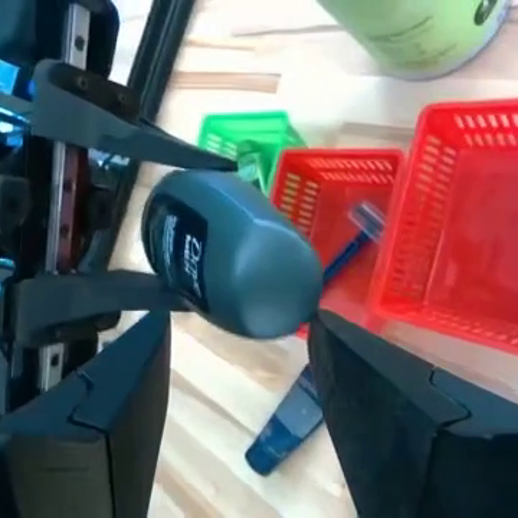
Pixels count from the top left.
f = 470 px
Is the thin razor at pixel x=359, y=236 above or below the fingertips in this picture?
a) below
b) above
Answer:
b) above
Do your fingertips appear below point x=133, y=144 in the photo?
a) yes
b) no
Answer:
a) yes
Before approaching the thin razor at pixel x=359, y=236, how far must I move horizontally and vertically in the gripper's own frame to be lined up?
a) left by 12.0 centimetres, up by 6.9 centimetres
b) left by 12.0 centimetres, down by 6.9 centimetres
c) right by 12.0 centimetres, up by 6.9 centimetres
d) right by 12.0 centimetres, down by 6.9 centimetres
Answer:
d) right by 12.0 centimetres, down by 6.9 centimetres
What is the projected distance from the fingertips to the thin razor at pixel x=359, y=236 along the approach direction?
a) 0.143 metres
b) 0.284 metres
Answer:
b) 0.284 metres
